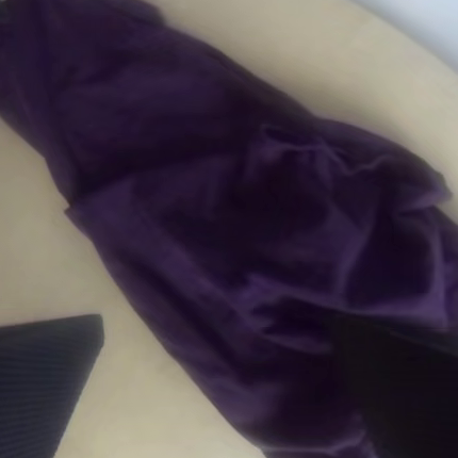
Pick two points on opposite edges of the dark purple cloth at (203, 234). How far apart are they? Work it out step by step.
Actual size ≈ 18.2 cm
Opposite edges: (129, 299), (334, 122)
Size in pixels = √((334 - 129)² + (299 - 122)²) = 271 px
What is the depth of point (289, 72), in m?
0.281
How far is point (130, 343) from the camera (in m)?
0.245
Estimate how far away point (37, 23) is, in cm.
28.4
